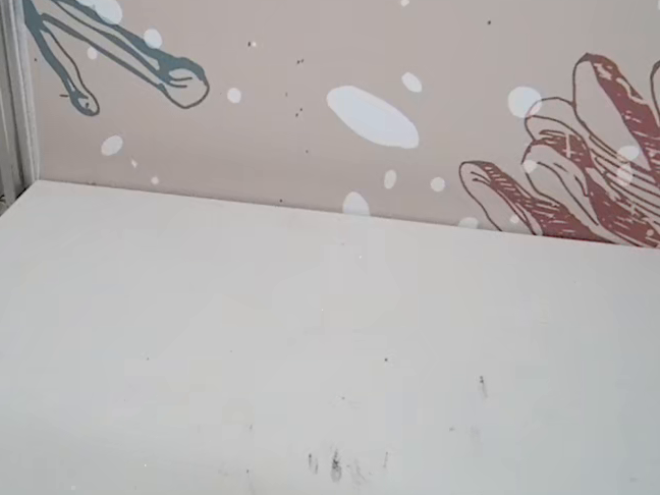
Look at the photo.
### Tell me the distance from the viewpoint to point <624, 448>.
31.8 cm.

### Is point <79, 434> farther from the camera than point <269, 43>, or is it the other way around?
Point <269, 43>.

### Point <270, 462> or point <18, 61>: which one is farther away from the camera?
Point <18, 61>.

